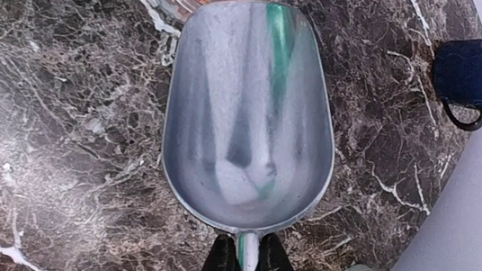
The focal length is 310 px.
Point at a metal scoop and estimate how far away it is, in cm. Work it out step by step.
Location: (246, 116)
Edge pixels: (163, 153), (333, 153)
Span in pixels = 333 − 163 = 170 px
True span ≈ 5.7 cm
Depth = focal length × true span / span in pixels = 310 × 5.7 / 170 = 10.4 cm
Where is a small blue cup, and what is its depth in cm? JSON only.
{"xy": [474, 74], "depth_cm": 27.9}
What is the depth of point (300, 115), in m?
0.107
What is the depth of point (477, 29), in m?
0.394
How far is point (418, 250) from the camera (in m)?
0.411
